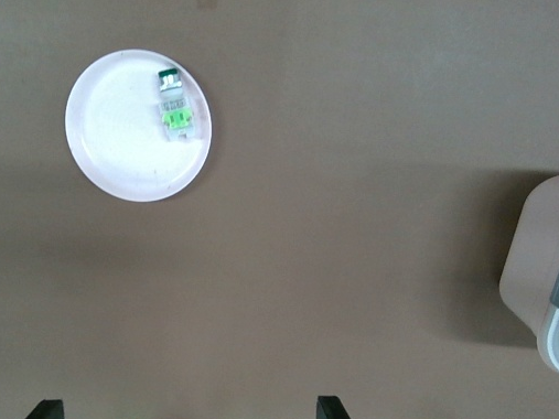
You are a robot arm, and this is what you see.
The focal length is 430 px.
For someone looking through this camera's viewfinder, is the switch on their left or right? left
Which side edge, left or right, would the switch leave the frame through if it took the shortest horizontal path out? left
